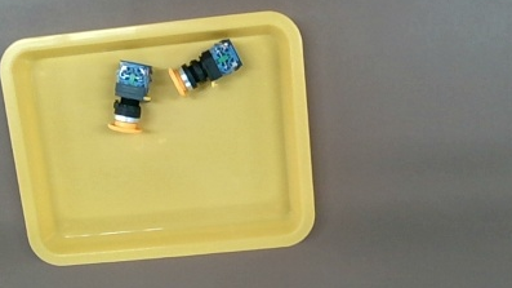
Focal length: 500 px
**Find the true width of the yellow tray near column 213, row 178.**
About 33.1 centimeters.

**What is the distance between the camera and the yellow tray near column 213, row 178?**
About 59.0 centimeters.

